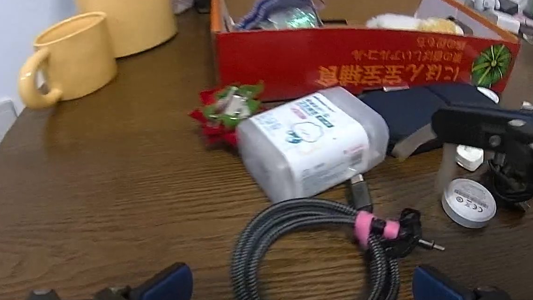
### If the arm must approach the white round disc from the side without crossing over the white wipes pack in the image, should it come from the left or right?
Right

### If this photo were printed across a two-page spread, which page would the white round disc be on, left or right?
Right

### In the camera image, which one lacks the other on its left side: the yellow mug or the red-green ornament?
The yellow mug

### If this photo were turned upside down, would the red-green ornament show up to the left or right of the yellow mug?
Left

### Turn the image upside down: which of the white round disc or the red-green ornament would now appear lower?
The red-green ornament

